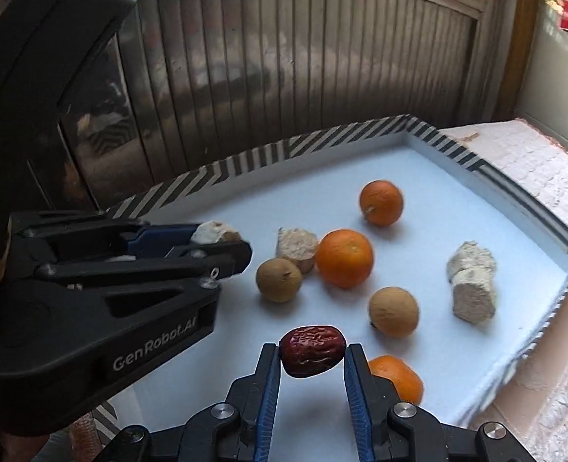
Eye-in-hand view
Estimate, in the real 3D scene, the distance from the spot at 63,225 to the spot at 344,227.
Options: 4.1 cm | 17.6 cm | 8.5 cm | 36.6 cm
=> 17.6 cm
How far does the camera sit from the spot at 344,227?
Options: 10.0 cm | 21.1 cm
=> 21.1 cm
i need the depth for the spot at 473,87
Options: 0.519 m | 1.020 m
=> 0.519 m
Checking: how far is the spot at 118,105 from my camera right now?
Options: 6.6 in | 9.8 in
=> 9.8 in
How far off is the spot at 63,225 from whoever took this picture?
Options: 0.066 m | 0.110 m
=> 0.110 m
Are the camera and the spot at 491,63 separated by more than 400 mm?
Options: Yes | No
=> Yes
